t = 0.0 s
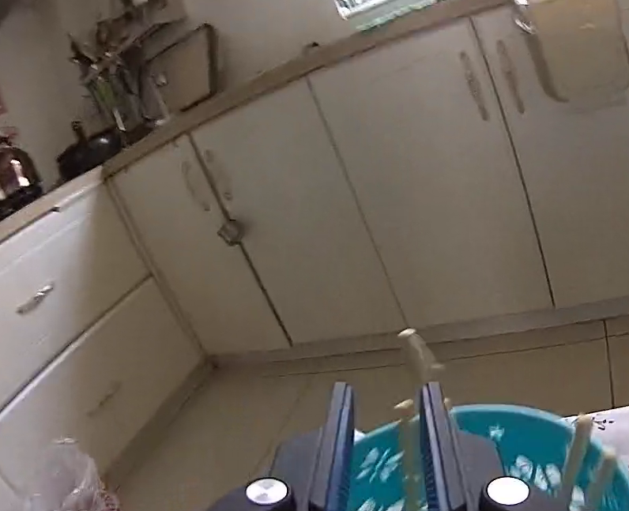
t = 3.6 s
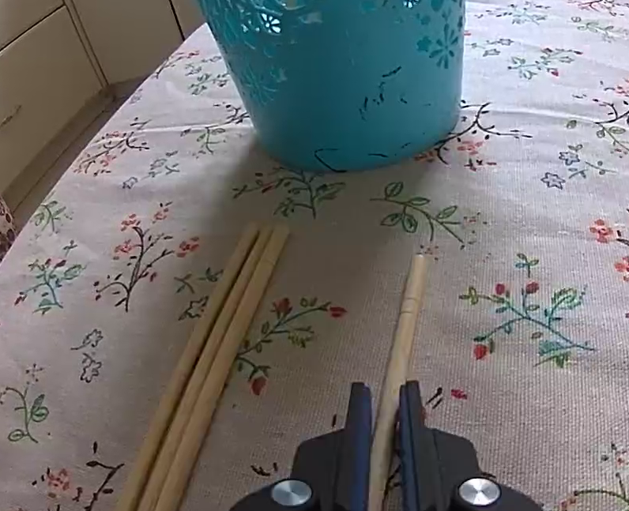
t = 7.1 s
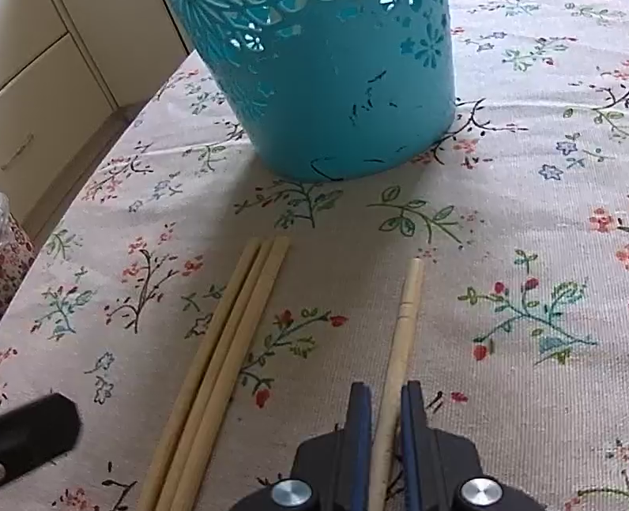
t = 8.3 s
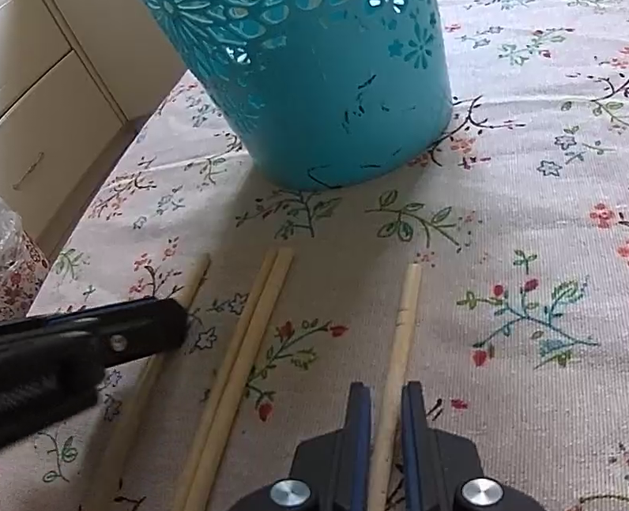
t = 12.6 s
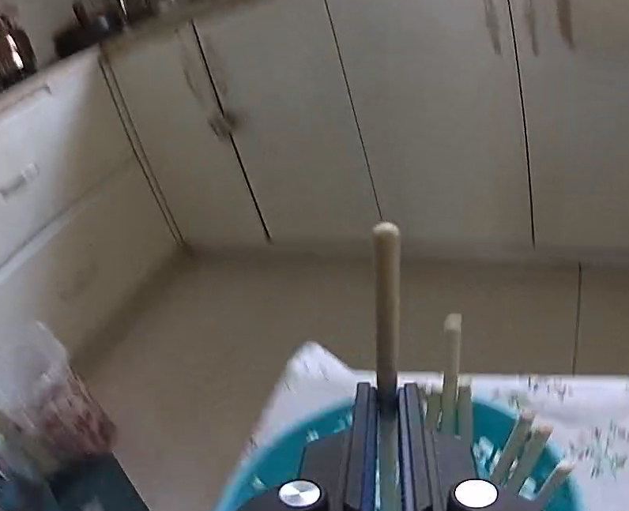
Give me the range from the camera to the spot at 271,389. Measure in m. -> 1.04 m.
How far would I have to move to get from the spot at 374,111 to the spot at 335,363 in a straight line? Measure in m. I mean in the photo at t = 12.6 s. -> 0.75 m.
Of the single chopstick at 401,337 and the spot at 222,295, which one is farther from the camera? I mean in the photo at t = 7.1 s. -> The spot at 222,295.
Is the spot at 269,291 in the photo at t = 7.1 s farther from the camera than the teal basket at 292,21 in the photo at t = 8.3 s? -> Yes.
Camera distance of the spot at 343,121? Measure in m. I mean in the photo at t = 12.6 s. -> 1.10 m.
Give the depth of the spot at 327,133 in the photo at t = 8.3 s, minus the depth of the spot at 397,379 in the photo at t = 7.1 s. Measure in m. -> 0.05 m.
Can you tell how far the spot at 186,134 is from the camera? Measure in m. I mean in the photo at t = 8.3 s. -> 0.31 m.
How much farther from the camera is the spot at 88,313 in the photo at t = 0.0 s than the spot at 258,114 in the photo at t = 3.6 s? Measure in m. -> 1.09 m.
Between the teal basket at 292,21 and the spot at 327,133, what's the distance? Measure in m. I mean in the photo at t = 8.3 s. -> 0.05 m.
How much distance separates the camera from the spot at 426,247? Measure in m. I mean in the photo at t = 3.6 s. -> 0.17 m.
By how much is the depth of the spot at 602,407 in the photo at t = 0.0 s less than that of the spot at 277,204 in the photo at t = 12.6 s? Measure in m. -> 0.55 m.
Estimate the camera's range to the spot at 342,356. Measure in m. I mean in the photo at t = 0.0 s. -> 1.37 m.
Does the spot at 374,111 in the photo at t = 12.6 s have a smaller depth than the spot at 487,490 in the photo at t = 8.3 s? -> No.
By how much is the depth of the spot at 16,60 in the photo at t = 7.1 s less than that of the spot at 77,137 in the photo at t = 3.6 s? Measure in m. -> 0.27 m.
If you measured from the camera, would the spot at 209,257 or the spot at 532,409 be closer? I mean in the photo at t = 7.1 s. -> The spot at 532,409.
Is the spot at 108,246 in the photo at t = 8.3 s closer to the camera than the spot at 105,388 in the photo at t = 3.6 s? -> No.
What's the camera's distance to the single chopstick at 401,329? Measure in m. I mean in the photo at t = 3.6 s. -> 0.14 m.
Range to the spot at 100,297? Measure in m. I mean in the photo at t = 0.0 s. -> 1.34 m.
